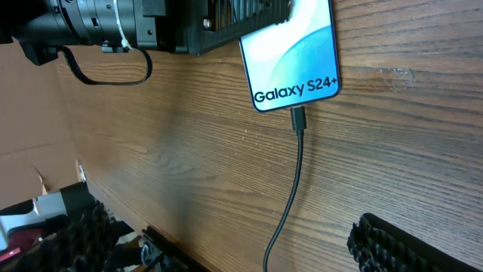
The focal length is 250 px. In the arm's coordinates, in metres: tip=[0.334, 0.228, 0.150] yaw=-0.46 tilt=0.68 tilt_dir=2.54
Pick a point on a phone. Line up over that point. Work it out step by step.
Phone: pixel (289, 51)
Where the gripper would land: (354, 127)
Error right in the picture: about -0.056 m
Error up in the picture: about 0.061 m
Picture right, in the arm's axes = (cos(yaw), sin(yaw)) = (cos(-0.46), sin(-0.46)) = (0.896, -0.444)
Picture up, in the arm's axes = (-sin(yaw), cos(yaw)) = (0.444, 0.896)
Move = error right * picture right + error up * picture up = -0.056 * (0.896, -0.444) + 0.061 * (0.444, 0.896) = (-0.023, 0.080) m
New position = tip + move = (0.334, 0.228) + (-0.023, 0.080) = (0.311, 0.308) m
Length of the move = sqrt((-0.023)^2 + 0.080^2) = 0.083 m
Lined up already (within 0.02 m)? 0.083 >= 0.02, so no
